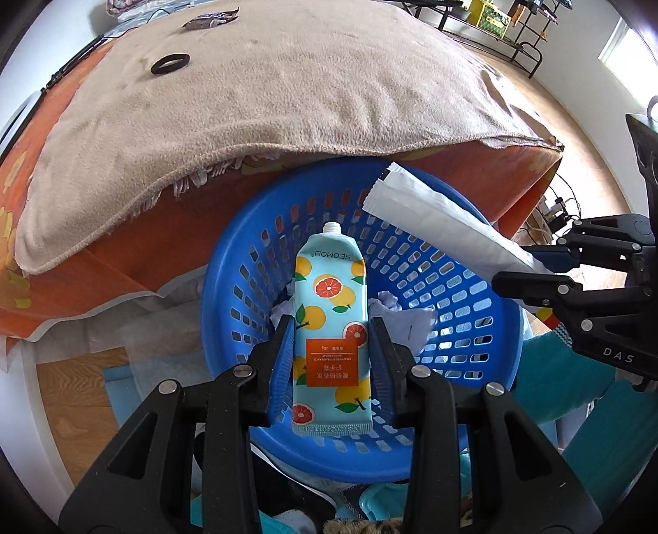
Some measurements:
- Point to the light blue hand-cream tube, then give the depth in mm. Don't guess: give 'None' if it isn't shown.
- (331, 311), 111 mm
- Point to the beige blanket, then give the depth in mm. Don't guess: give 'None' if it isn't shown.
- (267, 90), 143 mm
- Find a blue plastic basket. Give the pixel, then the depth in mm. Don't guess: give 'None' if it isn't shown.
- (472, 328), 216 mm
